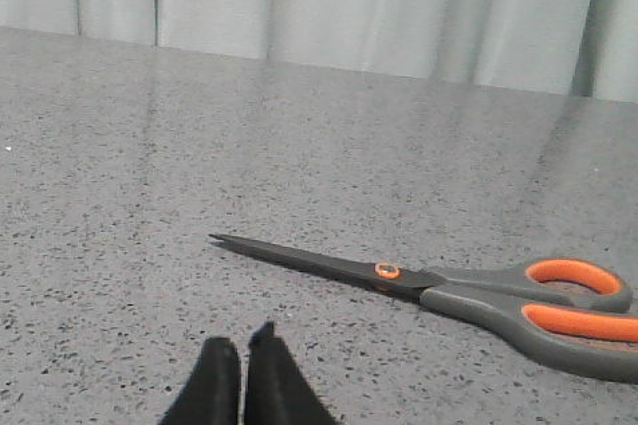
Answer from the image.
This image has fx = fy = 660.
To reach the whole scissors located at (459, 299), the hand has to go right.
Along the gripper's pointing direction, the whole scissors located at (459, 299) lies ahead of the fingertips by 14 centimetres.
